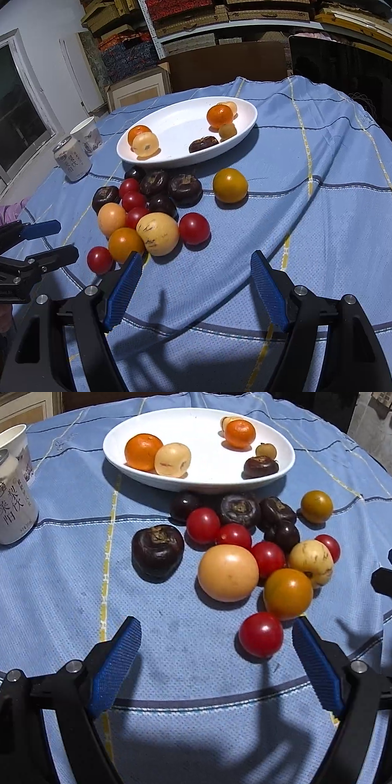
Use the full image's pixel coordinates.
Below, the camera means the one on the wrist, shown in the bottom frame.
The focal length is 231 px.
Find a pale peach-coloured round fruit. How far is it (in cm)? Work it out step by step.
Pixel: (227, 572)
Edge pixels: (197, 573), (258, 573)
Size in pixels = 258 − 197 = 61 px
Actual size ≈ 4.3 cm
Distance = focal length × actual size ÷ size in pixels = 231 × 4.3 ÷ 61 = 16.3 cm
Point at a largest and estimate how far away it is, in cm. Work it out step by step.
Pixel: (157, 550)
Edge pixels: (131, 553), (183, 553)
Size in pixels = 183 − 131 = 52 px
Actual size ≈ 4.1 cm
Distance = focal length × actual size ÷ size in pixels = 231 × 4.1 ÷ 52 = 18.2 cm
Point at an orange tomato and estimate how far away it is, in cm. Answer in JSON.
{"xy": [287, 593], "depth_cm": 15.1}
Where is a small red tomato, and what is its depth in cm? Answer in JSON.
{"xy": [261, 634], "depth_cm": 13.8}
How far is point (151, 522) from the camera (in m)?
0.21
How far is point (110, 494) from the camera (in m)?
0.23
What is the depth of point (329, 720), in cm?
12.4
